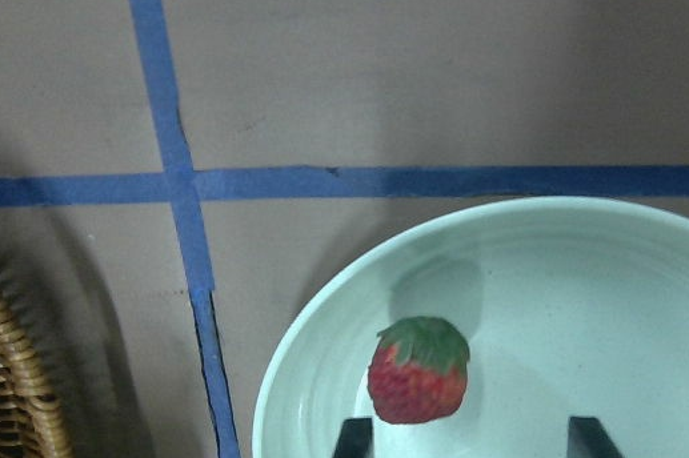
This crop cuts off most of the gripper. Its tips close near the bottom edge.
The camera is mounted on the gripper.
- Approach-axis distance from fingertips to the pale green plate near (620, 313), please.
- Roughly 4.8 centimeters.
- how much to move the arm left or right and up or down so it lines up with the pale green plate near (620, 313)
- About 4.9 centimeters to the right and 2.5 centimeters up.
